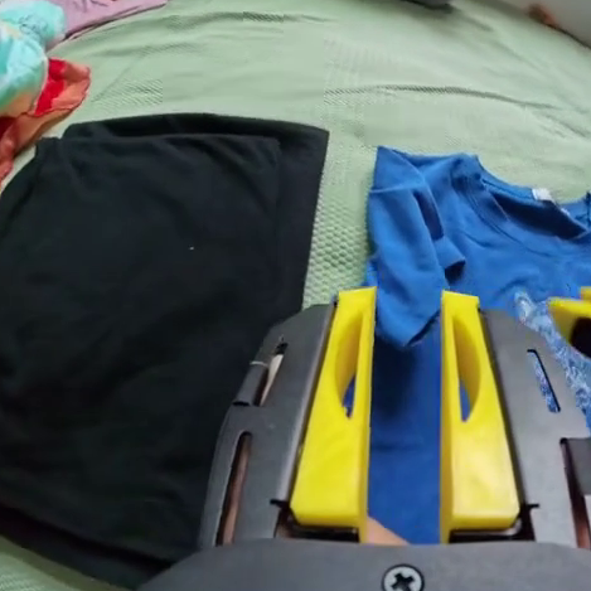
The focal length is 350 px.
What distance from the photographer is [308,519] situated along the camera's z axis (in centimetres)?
6.3

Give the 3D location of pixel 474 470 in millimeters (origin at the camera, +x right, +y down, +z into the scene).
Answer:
(35, 37, 61)

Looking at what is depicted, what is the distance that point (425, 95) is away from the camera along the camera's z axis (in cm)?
48.4

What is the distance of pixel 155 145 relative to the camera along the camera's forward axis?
0.345m

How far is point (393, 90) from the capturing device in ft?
1.576

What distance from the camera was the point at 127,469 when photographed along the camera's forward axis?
21.5cm

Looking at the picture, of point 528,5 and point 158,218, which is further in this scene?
point 528,5

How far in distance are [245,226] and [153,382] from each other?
14.2cm

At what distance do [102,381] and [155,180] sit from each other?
0.593 feet

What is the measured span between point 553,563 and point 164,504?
0.757 feet

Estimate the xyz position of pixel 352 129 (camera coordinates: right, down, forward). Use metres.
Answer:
(0.062, -0.211, 0.423)

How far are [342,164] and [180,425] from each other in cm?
31.1

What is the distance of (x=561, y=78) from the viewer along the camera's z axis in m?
0.641

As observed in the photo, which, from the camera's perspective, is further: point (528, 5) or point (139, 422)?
point (528, 5)

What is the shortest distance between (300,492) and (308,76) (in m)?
0.563

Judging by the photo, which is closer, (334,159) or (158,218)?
(158,218)

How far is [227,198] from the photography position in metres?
0.314

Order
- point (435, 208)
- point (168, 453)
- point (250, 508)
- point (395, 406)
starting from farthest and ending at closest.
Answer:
1. point (435, 208)
2. point (395, 406)
3. point (168, 453)
4. point (250, 508)

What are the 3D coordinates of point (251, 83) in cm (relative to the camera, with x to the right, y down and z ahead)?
(-8.1, -30.4, 47.9)

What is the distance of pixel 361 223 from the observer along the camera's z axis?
350 mm

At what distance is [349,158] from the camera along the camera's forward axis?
1.302 feet

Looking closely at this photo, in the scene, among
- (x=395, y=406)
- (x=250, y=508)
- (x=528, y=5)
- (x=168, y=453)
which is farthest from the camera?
(x=528, y=5)

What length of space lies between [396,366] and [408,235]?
0.114m
